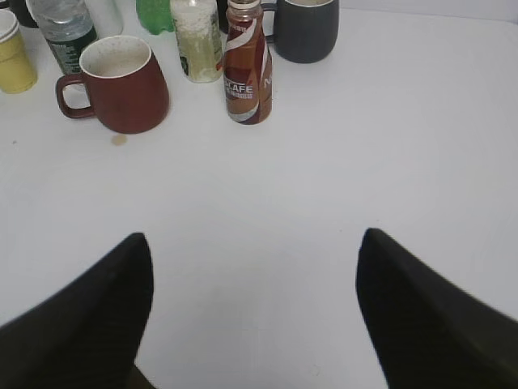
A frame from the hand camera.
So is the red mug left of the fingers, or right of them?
Left, I think.
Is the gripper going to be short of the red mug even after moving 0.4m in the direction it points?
no
